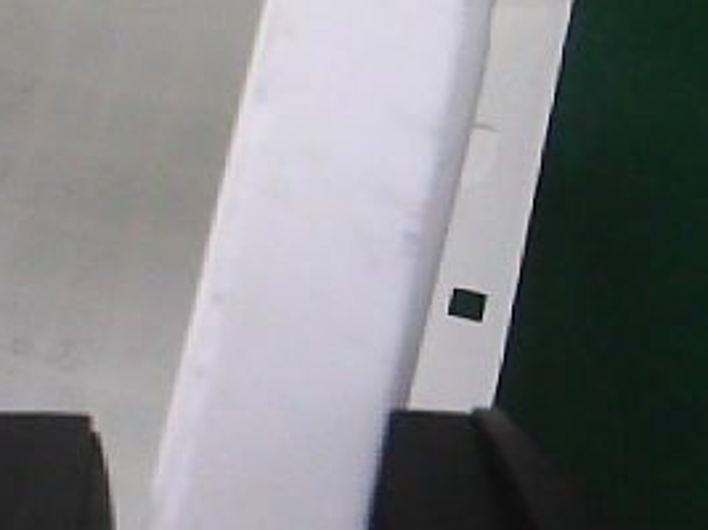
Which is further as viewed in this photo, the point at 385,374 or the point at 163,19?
the point at 163,19

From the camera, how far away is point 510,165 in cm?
26.5

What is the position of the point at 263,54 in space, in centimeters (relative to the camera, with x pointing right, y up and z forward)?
(-0.7, 1.6, 10.0)

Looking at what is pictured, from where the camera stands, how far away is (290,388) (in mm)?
98

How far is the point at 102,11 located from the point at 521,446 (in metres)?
0.252

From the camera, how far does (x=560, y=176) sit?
36.3cm

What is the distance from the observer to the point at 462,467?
101mm

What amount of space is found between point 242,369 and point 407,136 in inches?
0.85

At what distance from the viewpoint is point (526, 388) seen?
1.184 feet

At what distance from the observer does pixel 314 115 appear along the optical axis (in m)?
0.099

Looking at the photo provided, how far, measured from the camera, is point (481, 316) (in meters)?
0.275

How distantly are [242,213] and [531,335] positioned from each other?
0.271 m

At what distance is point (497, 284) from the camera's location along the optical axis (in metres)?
0.268

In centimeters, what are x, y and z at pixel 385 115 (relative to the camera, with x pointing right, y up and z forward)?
(0.2, 1.1, 10.0)

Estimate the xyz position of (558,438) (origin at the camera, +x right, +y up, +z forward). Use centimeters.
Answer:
(5.3, -4.5, 35.8)

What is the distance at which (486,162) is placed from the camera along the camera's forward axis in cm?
26.7

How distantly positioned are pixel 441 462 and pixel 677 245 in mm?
261

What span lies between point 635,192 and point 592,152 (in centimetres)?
1.6

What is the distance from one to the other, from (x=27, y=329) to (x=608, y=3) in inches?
7.00
